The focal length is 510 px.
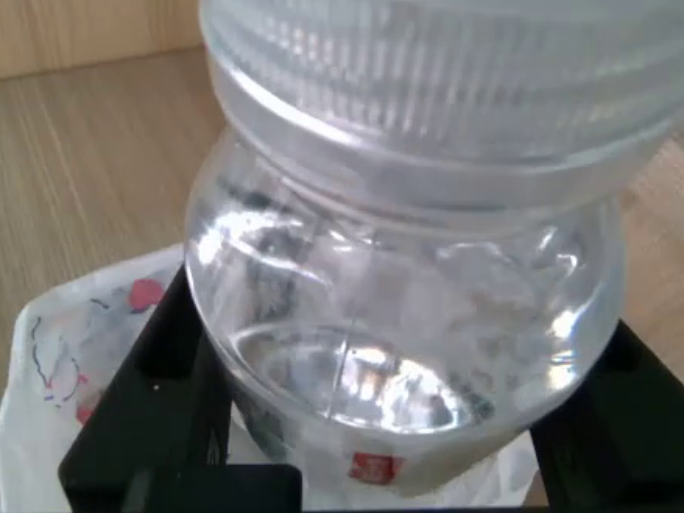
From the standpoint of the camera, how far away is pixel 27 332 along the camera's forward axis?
0.28m

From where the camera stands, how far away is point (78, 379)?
1.018 ft

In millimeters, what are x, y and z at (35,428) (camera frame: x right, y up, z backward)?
(-165, -92, -267)

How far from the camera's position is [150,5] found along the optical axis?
469 mm

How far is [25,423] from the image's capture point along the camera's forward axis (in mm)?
264

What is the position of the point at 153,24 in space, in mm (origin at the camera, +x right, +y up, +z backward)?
(-184, 227, -484)

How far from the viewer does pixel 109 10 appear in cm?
45.8

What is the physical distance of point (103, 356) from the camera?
1.091 ft

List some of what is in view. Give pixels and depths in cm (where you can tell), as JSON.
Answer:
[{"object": "bottle", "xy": [407, 279]}, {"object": "bag", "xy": [56, 356], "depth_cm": 30.1}]

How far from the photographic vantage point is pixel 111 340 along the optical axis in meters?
0.34

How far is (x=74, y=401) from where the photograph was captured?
0.30m
